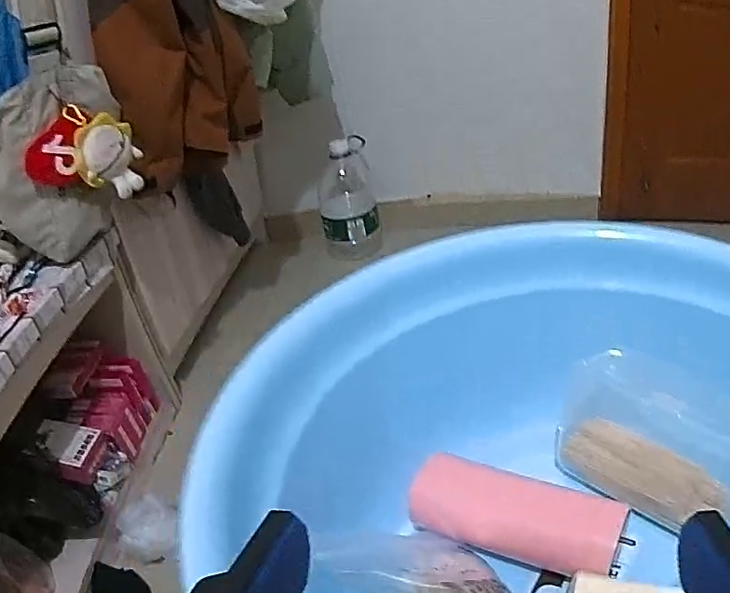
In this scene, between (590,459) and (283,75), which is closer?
(590,459)

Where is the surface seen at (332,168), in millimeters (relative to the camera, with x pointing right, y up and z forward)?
(-95, 346, 1526)

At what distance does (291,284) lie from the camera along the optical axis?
1.52 m

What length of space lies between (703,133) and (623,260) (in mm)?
1436

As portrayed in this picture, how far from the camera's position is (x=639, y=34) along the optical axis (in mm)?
1242

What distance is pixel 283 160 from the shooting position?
162.9 cm

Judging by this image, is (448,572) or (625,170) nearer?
(448,572)

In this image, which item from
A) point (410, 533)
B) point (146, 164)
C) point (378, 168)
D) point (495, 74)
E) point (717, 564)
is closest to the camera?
point (717, 564)

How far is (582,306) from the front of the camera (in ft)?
0.80

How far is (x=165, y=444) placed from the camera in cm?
109.5

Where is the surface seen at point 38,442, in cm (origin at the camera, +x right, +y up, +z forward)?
(-60.7, -23.5, 89.5)

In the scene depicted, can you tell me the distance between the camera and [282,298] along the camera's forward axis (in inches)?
57.77

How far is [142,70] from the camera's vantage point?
2.713 ft

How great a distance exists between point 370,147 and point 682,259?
4.644 ft

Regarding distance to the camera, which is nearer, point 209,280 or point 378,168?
point 209,280

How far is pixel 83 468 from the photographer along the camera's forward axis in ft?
2.82

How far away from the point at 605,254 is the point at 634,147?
54.57 inches

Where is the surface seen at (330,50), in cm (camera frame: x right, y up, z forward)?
(-11.8, 65.4, 143.3)

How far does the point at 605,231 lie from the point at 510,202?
139.6 centimetres

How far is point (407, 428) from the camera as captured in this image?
233 mm

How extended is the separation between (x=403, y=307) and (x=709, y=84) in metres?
1.47

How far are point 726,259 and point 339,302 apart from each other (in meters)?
0.17

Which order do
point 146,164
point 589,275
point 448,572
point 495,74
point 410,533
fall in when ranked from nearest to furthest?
point 448,572 → point 410,533 → point 589,275 → point 146,164 → point 495,74
